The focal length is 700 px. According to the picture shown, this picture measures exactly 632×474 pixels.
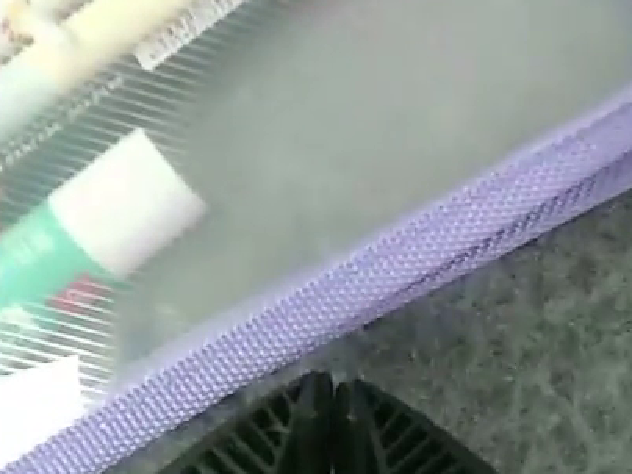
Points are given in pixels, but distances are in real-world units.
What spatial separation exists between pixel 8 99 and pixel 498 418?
0.116m

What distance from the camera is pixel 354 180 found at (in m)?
0.138

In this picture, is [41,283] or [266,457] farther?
[41,283]

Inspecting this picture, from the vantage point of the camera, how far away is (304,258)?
13.7 centimetres

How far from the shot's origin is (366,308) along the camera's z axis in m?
0.124

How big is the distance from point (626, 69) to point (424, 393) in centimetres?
7.3

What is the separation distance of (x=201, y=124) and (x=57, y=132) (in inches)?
1.14

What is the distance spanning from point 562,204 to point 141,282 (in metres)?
0.082

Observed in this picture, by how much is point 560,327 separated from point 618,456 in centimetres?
2.5

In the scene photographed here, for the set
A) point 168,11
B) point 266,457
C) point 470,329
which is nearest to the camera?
point 266,457

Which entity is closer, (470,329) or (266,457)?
(266,457)

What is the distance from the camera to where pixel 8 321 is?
143 mm

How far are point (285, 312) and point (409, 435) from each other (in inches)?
1.20

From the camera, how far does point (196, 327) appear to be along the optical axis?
0.451 feet

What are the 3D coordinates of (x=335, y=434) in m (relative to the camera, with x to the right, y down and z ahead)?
(0.003, 0.034, 0.120)

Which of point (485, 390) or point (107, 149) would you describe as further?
point (107, 149)

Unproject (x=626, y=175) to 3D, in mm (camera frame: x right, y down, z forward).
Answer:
(59, -12, 130)

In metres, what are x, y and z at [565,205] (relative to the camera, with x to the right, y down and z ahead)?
(0.047, -0.006, 0.130)

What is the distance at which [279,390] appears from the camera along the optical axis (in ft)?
0.403

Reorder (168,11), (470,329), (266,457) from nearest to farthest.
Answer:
(266,457), (470,329), (168,11)

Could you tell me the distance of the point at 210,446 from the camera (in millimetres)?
107

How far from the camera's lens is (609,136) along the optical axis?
12.1 centimetres

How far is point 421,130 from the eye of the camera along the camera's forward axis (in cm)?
13.8
